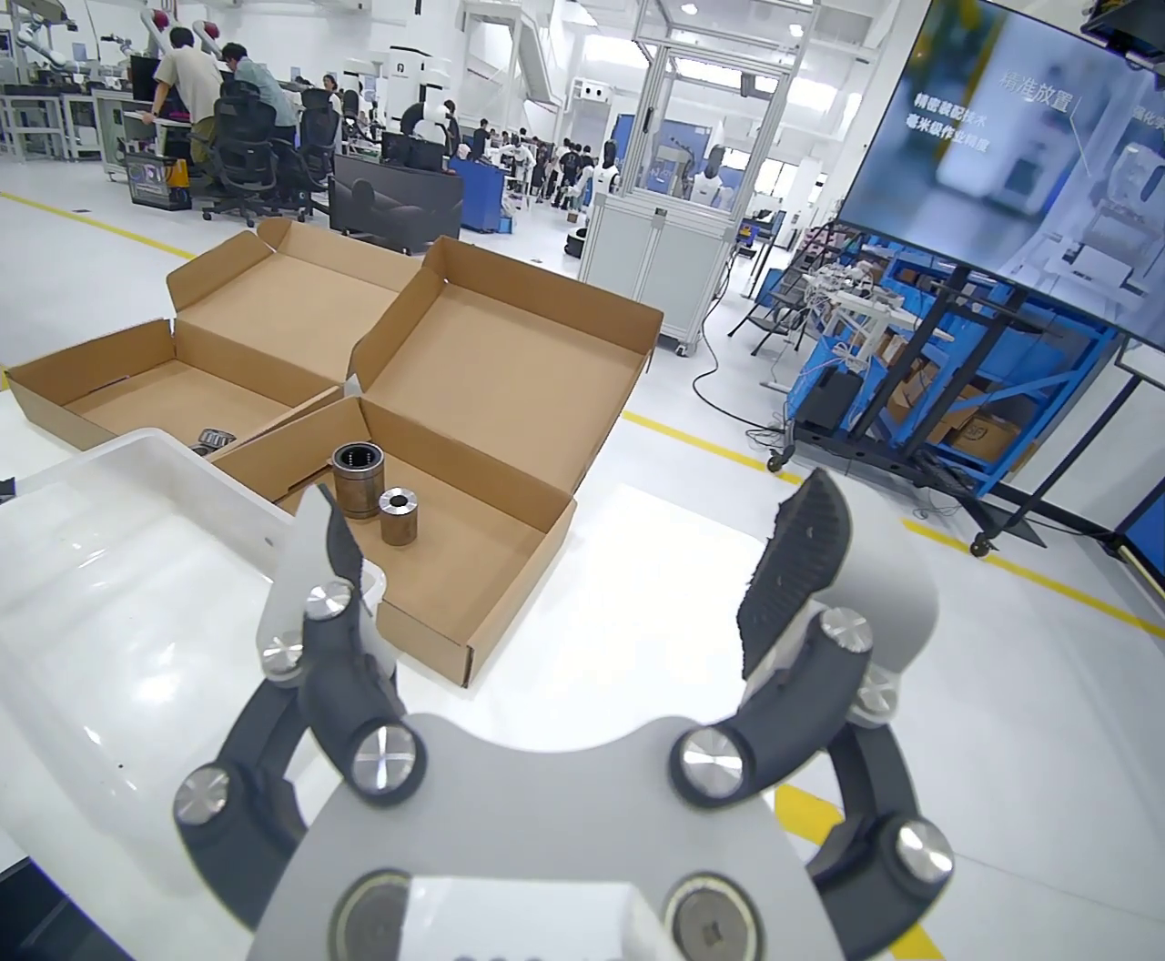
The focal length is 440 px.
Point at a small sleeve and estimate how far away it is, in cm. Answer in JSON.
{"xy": [398, 517], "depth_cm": 43.8}
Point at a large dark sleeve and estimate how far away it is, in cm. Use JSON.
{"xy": [356, 478], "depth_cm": 44.5}
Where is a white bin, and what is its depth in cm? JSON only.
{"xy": [107, 583], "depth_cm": 36.2}
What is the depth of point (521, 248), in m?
4.565
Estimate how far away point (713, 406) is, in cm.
244.7
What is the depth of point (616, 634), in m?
0.433
